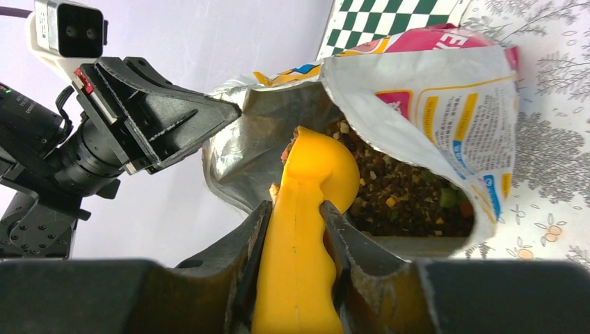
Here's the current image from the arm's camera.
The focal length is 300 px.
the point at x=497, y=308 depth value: 0.031 metres
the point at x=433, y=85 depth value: 0.216 metres
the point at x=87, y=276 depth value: 0.033 metres
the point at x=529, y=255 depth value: 0.306 metres
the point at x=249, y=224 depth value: 0.109 metres
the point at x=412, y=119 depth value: 0.226 metres
